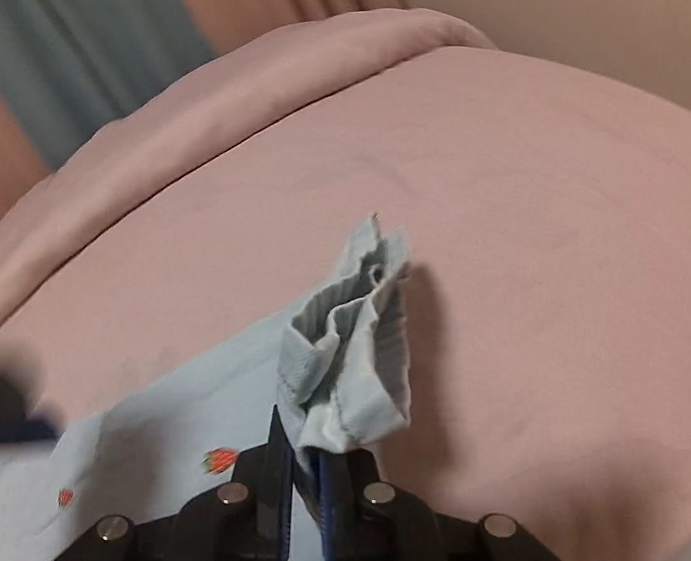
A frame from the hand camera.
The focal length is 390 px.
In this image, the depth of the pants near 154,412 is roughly 21 cm.
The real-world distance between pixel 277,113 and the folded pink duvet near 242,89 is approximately 7 cm.
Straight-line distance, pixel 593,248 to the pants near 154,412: 28 cm.
